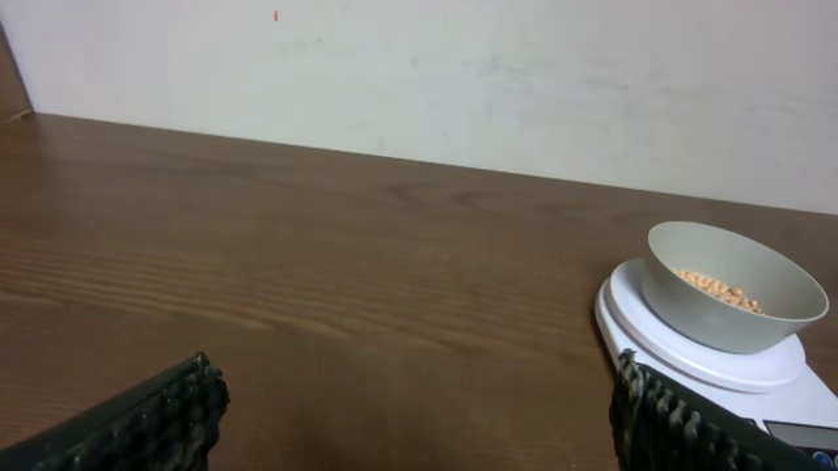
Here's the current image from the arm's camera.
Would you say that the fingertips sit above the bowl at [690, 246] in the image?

no

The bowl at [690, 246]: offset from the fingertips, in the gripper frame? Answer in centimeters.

23.0cm right, 9.6cm down, 25.1cm forward

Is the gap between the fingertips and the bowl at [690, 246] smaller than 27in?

yes

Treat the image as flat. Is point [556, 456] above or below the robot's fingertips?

below

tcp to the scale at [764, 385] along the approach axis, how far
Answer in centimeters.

14.2cm

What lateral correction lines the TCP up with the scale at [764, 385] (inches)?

9.1in right

